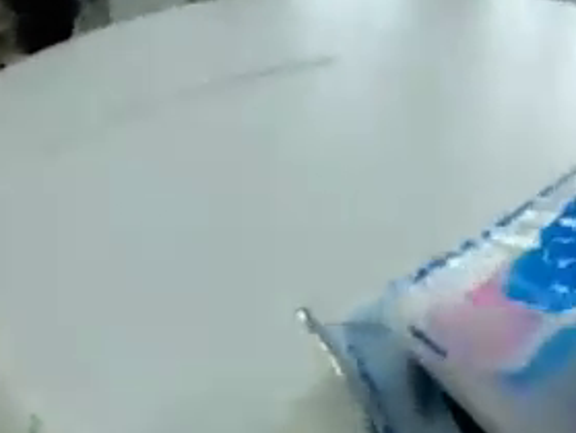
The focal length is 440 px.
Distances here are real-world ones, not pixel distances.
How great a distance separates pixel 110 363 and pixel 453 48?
51.3 centimetres

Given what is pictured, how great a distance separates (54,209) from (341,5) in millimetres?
663

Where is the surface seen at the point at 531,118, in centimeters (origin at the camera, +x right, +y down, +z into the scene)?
(19.8, -9.3, 32.9)

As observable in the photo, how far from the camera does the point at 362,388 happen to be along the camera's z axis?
111mm

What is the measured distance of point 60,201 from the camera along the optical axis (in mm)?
266

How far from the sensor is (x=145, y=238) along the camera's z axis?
0.729 ft

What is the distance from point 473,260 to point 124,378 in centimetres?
13.3

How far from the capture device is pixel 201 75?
430mm

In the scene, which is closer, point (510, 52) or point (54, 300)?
point (54, 300)

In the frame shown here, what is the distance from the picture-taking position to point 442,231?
8.14 inches

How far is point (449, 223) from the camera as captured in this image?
0.696 ft

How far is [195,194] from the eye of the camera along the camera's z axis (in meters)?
0.25

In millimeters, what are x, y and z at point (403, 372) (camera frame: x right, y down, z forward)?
(30, 41, 108)

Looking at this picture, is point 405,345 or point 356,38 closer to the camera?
point 405,345

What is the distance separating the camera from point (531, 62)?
483 mm

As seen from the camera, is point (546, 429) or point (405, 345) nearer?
point (546, 429)

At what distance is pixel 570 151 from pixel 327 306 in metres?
0.24
